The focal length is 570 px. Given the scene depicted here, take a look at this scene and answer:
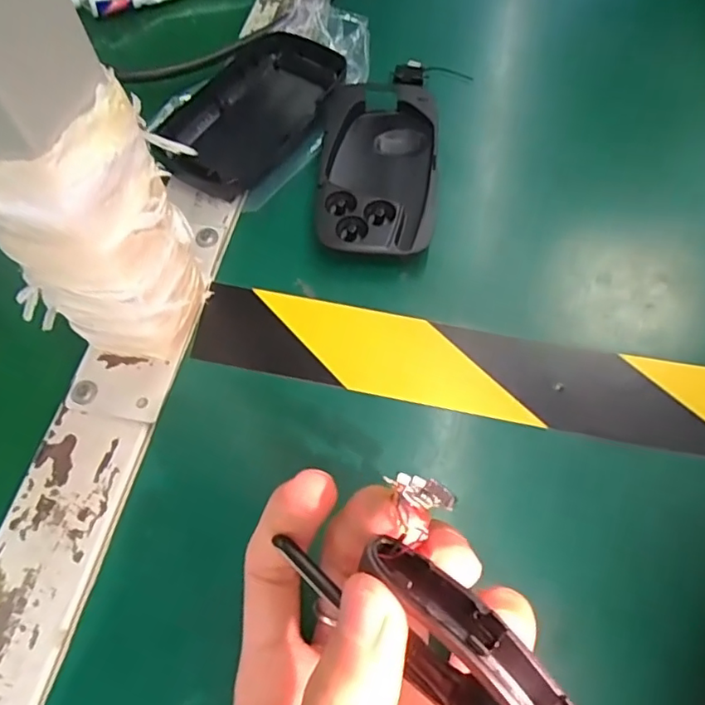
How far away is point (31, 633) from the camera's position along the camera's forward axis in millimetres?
192

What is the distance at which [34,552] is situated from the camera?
20.4 cm

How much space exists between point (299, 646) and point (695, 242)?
68.2 centimetres

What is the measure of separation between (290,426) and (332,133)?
0.508 ft

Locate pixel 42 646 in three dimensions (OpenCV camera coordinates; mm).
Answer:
(-104, 99, 189)

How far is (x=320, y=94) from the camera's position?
30.2 cm

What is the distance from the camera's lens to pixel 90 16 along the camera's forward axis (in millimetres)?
359

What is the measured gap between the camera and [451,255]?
768mm

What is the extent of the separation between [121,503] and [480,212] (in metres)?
0.600

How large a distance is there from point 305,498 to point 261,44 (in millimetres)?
271

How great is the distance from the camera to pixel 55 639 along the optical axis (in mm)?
190

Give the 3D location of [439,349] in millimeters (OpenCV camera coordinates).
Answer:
(36, -1, 239)

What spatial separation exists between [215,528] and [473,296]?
657 millimetres

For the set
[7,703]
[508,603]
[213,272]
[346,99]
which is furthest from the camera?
[346,99]

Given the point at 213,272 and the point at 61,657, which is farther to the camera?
the point at 213,272

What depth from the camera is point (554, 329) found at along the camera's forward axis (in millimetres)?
812

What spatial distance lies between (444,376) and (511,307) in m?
0.606

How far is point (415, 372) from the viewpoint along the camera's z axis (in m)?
0.234

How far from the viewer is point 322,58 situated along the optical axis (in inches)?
12.20

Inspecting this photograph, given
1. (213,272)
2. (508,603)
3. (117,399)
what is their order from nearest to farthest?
1. (508,603)
2. (117,399)
3. (213,272)

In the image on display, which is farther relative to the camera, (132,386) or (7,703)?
(132,386)

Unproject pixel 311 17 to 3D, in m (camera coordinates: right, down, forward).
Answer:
(-0.023, -0.187, 0.318)

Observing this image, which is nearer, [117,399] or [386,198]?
[117,399]
